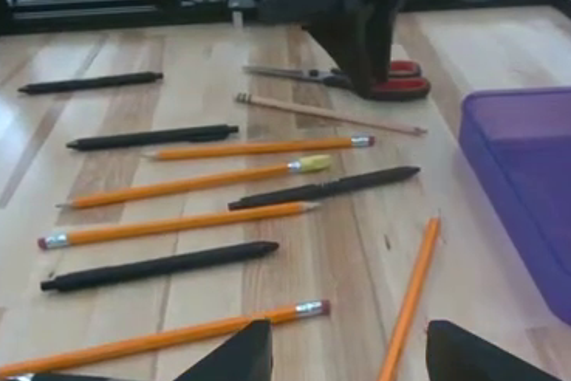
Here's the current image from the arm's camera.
| the black pen at [313, 192] forward separation from the jaw tips along the approach axis | 25.4 cm |
| fingertip-to-black pen at [313, 192] lateral offset | left 0.5 cm |
